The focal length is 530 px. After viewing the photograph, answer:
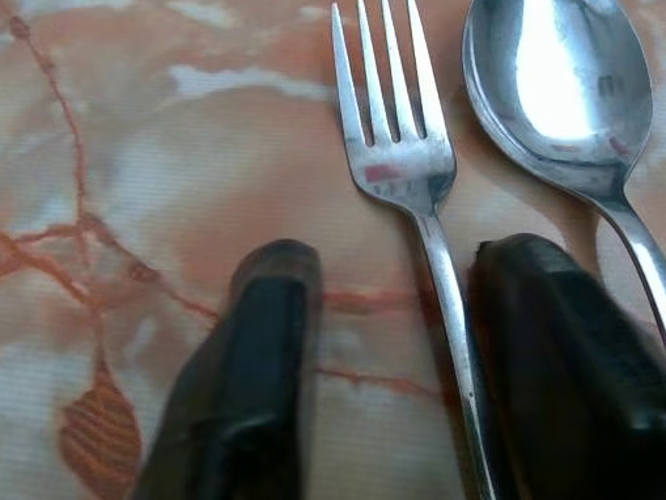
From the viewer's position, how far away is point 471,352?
90 mm

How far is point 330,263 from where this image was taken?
4.12 inches

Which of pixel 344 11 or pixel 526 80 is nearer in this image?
pixel 526 80

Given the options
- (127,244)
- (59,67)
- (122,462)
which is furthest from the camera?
(59,67)

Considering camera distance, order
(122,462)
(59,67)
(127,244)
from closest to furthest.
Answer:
(122,462) < (127,244) < (59,67)

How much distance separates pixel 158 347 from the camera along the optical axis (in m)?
0.098

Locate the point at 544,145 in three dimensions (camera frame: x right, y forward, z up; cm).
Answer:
(4.3, 10.8, 2.1)

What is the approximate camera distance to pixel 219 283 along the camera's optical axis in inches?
4.09

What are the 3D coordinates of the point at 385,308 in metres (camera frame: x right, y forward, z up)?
(0.010, 0.099, -0.011)

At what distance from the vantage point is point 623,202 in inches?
4.01

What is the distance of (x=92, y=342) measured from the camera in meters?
0.099

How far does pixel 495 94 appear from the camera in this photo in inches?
4.39

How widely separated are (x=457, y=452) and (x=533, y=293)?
0.092ft

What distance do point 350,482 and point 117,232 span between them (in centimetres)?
6.8

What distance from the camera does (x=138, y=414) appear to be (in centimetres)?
9.2

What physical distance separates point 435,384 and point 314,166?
0.174 feet

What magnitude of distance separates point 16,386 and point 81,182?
46mm

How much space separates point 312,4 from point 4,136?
3.40 inches

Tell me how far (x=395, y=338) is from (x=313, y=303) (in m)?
0.017

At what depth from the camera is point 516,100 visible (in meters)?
0.111

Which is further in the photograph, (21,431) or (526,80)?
(526,80)

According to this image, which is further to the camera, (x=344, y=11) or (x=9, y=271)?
(x=344, y=11)

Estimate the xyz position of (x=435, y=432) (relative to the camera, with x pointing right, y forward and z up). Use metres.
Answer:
(0.017, 0.087, -0.030)
